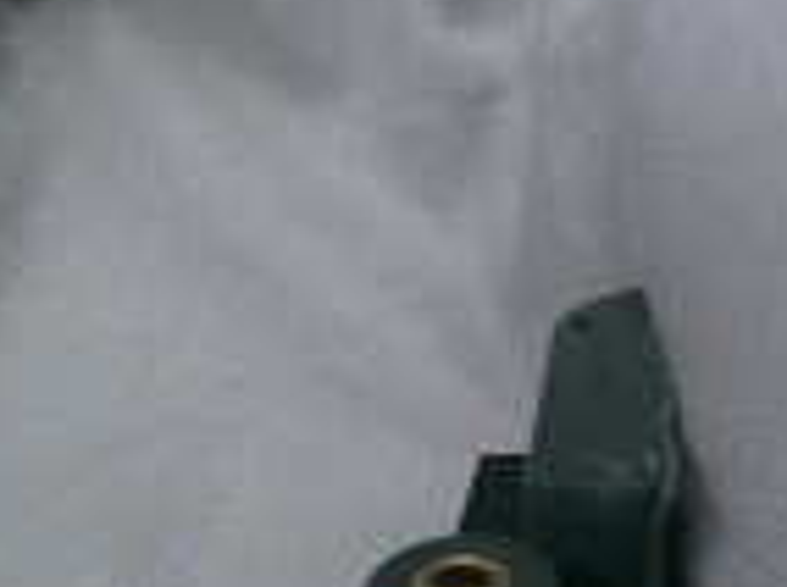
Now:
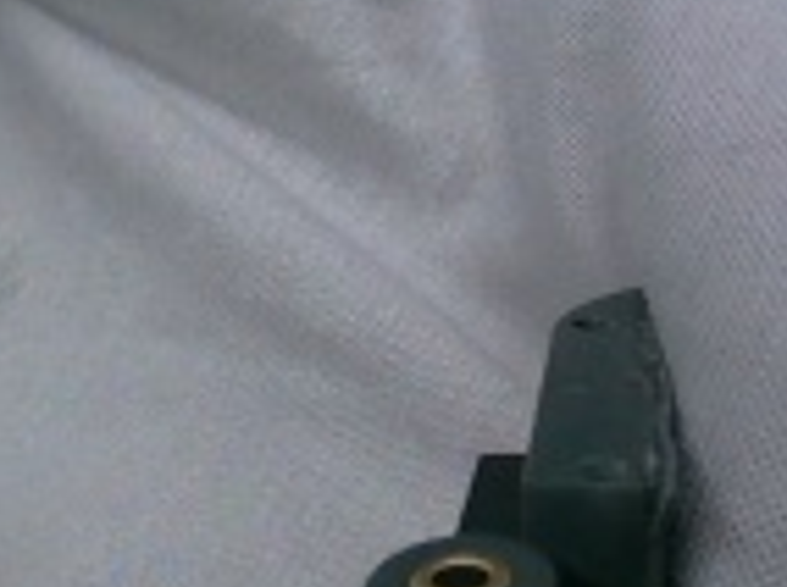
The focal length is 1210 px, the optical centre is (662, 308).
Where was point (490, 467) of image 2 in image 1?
on the gripper
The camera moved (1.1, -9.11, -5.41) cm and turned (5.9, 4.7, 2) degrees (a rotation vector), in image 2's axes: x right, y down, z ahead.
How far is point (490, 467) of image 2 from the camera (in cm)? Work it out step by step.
In image 1: it moves with the camera, so can't triangulate
Depth ≈ 9.1 cm
